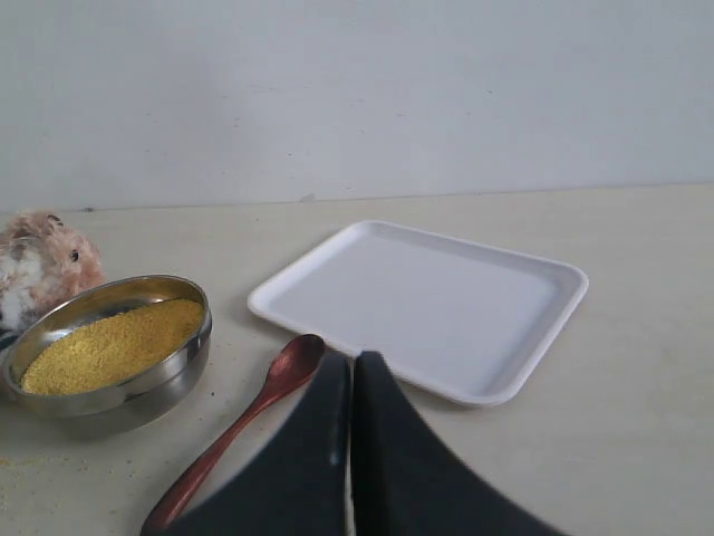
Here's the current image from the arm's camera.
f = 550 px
1. If the end effector should aim straight at the metal bowl @ [123, 407], what in-plane move is needed?
left: 5.7 in, then down: 5.9 in
2. How far must I push the gripper forward so the fingertips line up with the white tray @ [462, 317]?
about 12.0 in
3. How much do the fingers need to go left or right to get in line with the white tray @ [462, 317]?
right: 3.7 in
4. What is the remaining forward travel for the fingers to reach the metal bowl @ [123, 407]?
about 7.8 in
